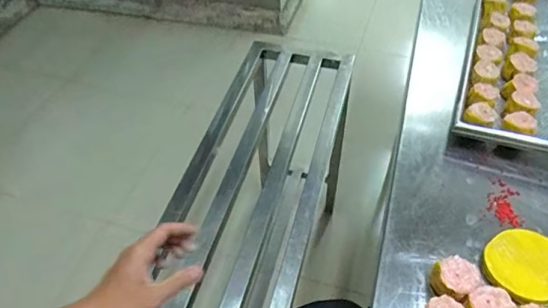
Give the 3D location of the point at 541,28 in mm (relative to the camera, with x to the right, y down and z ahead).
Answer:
(441, -207, 720)

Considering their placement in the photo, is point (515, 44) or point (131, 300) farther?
point (515, 44)

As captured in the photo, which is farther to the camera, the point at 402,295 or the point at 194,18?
the point at 194,18

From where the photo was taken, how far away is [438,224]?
48.8cm

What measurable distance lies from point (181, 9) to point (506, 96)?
209.2 centimetres

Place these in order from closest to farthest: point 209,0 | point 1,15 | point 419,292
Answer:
point 419,292, point 1,15, point 209,0

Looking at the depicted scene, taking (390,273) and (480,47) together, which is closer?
(390,273)

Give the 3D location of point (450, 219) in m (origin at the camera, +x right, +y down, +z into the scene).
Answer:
(0.197, 0.073, 0.493)

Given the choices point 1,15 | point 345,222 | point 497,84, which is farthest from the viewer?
point 1,15

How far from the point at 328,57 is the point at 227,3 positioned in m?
1.502

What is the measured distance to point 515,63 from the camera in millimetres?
626

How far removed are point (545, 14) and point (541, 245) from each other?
477mm

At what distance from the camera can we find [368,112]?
6.221 ft

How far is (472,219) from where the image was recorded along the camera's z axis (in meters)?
0.493

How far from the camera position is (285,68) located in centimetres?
105.6

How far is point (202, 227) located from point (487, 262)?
45.1cm

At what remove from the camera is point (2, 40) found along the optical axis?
201.3cm

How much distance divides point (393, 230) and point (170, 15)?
2.256m

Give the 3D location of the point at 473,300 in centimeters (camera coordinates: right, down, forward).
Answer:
(18.2, 13.4, 40.5)

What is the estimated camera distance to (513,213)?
49.7 cm

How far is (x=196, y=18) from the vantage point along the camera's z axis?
8.186ft

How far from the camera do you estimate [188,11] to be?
8.002ft

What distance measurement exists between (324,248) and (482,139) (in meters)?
1.291
